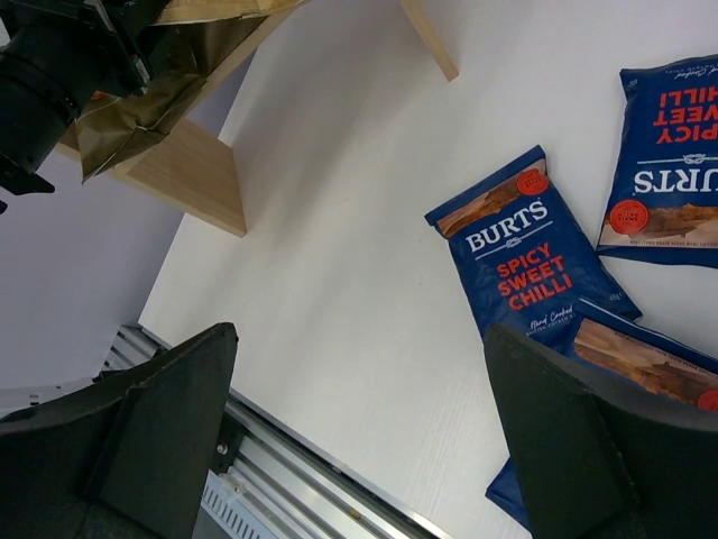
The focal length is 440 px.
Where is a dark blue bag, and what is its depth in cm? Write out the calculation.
Pixel: (527, 263)
Edges: (469, 302), (582, 234)
Span in pixels = sqrt((582 - 469)^2 + (302 - 234)^2) = 132 px
Real span ≈ 11.9 cm
Depth = focal length * real span / span in pixels = 440 * 11.9 / 132 = 39.7 cm
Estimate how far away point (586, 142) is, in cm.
43.3
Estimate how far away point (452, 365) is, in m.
0.443
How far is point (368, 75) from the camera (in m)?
0.646
